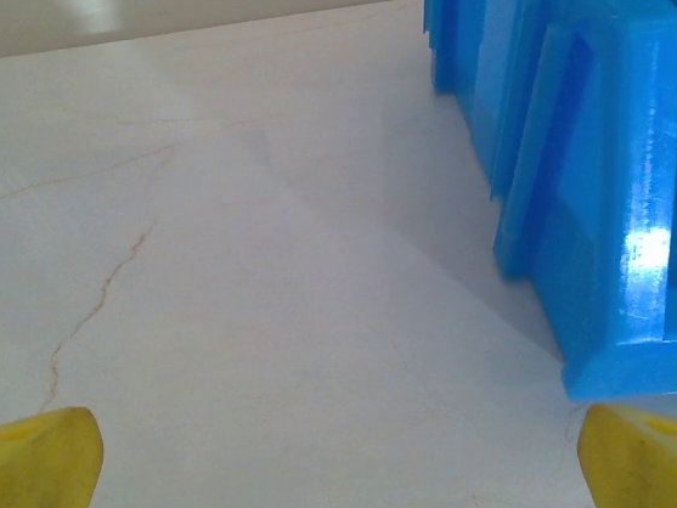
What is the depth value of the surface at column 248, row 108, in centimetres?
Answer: 29.0 centimetres
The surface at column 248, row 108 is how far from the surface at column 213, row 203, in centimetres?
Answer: 8.3 centimetres
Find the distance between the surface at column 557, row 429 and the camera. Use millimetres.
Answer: 151 millimetres
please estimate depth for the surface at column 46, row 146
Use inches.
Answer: 11.2 inches
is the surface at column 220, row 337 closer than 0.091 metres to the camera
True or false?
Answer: False
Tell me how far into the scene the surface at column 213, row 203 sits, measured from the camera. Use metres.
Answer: 0.236 metres
